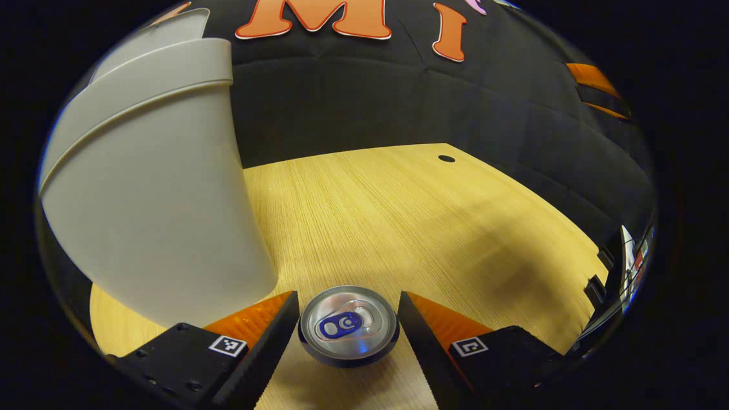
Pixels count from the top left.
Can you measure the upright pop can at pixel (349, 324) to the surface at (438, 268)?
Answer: 0.193 m.
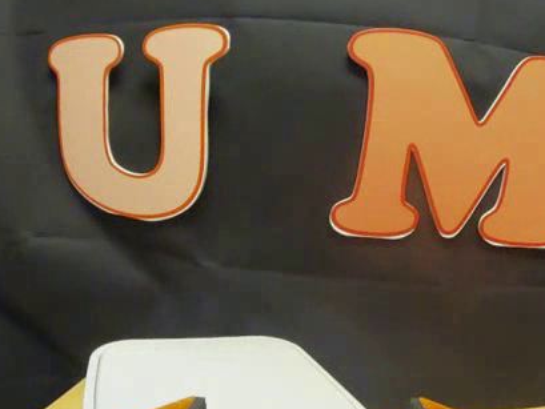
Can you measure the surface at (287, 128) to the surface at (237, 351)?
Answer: 0.331 m.
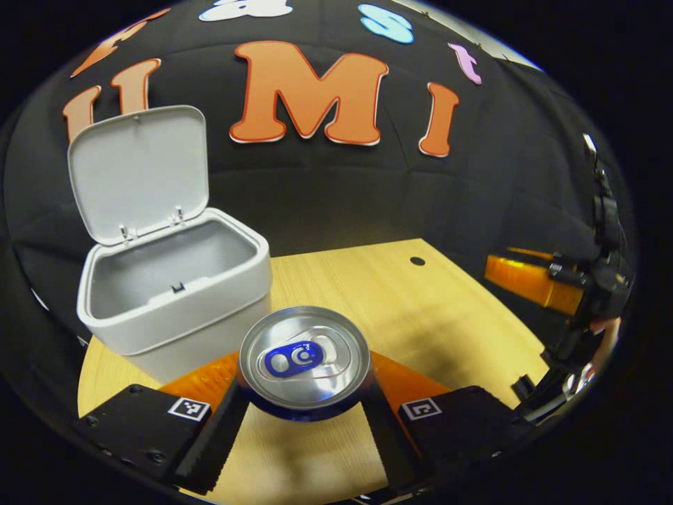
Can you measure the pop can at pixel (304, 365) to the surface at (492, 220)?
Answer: 1.073 m.
